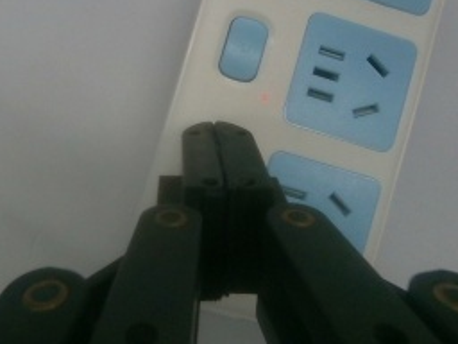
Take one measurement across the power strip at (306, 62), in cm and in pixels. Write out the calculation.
Actual size ≈ 7.1 cm
Edges: (193, 31), (419, 93)
Size in pixels = √((419 - 193)² + (93 - 31)²) = 234 px
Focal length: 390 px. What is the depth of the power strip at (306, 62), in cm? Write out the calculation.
Depth = focal length · actual size / size in pixels = 390 · 7.1 / 234 = 11.8 cm
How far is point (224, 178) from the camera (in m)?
0.080
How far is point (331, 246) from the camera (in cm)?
6.3
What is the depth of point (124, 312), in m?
0.050
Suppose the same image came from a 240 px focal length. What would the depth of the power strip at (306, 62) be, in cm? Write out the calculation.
Depth = focal length · actual size / size in pixels = 240 · 7.1 / 234 = 7.3 cm
